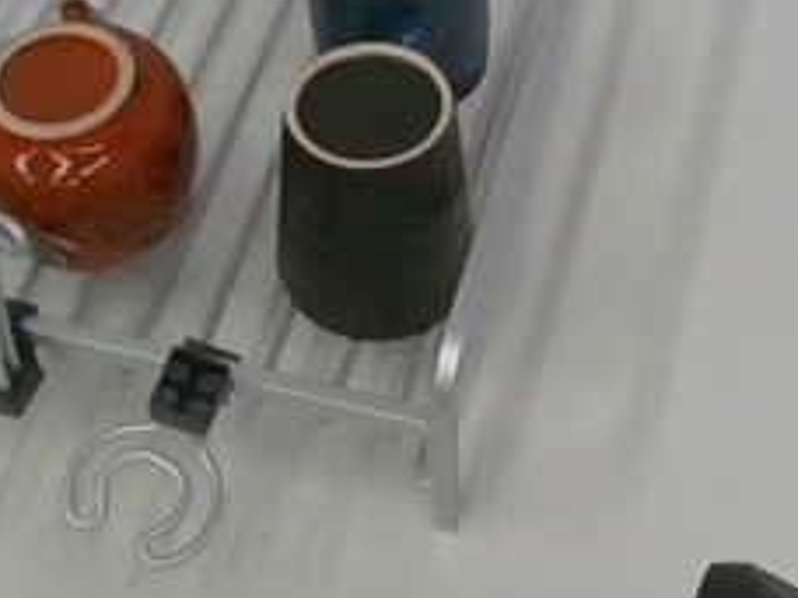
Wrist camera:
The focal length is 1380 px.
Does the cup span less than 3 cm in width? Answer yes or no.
No
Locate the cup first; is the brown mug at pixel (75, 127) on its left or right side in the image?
Left
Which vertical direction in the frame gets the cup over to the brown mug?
Up
